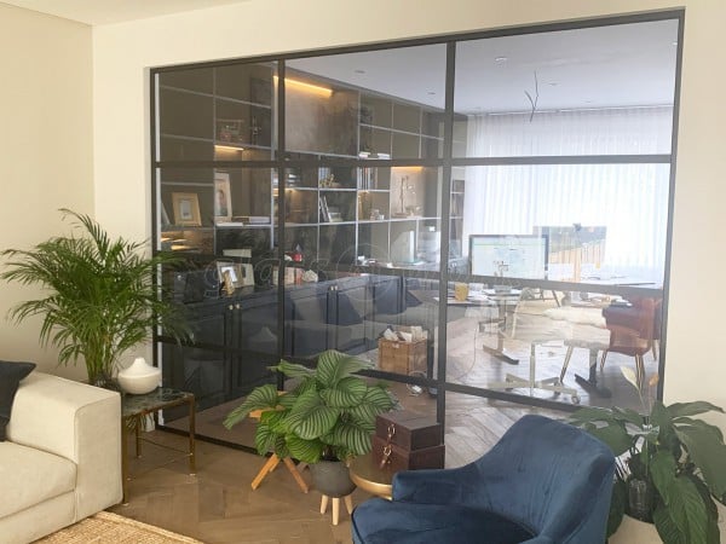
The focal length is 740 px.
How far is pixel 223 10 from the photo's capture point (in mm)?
4301

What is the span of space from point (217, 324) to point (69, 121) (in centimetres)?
160

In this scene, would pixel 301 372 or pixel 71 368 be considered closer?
pixel 301 372

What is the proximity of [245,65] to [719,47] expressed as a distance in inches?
101

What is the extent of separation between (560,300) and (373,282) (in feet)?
3.41

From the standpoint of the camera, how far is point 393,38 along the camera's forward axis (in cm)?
377

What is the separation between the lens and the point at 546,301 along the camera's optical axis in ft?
11.7

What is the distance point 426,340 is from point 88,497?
6.06ft

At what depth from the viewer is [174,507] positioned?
3.83 m

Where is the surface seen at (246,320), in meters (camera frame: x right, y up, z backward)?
(-0.72, -0.30, -4.59)

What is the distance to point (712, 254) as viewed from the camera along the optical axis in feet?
10.1

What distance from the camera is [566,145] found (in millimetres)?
3441

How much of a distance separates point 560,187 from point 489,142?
422 millimetres

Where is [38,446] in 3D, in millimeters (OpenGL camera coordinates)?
(-1564, -842, -3562)

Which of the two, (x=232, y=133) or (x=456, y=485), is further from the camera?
(x=232, y=133)

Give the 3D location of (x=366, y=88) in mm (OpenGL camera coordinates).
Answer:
(16, 984, -3973)

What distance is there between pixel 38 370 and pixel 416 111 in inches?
113

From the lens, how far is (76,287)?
428 cm

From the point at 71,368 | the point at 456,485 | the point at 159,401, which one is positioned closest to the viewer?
the point at 456,485

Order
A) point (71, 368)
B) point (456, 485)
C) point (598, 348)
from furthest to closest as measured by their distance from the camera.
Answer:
point (71, 368) > point (598, 348) > point (456, 485)

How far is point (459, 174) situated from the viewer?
12.3 ft

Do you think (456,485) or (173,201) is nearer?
(456,485)

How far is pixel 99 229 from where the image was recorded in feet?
16.1
